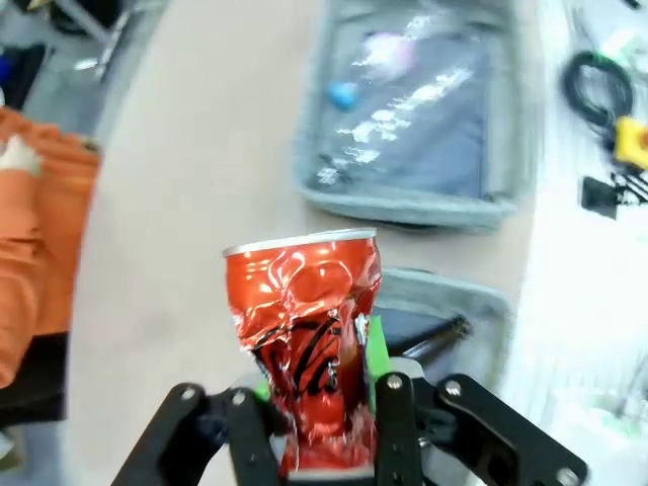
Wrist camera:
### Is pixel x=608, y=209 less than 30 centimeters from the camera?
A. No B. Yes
A. No

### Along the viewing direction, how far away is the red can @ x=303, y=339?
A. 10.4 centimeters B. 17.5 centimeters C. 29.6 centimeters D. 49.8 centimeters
A. 10.4 centimeters

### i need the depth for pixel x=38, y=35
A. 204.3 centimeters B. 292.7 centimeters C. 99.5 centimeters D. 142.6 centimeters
D. 142.6 centimeters

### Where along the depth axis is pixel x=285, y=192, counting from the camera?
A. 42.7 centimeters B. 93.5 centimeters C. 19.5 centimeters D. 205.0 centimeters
A. 42.7 centimeters

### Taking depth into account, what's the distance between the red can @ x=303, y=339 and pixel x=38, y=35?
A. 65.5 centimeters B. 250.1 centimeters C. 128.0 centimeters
B. 250.1 centimeters

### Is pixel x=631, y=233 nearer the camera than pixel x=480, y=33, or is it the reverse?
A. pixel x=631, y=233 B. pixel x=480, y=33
B. pixel x=480, y=33

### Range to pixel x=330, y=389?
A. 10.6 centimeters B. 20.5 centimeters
A. 10.6 centimeters

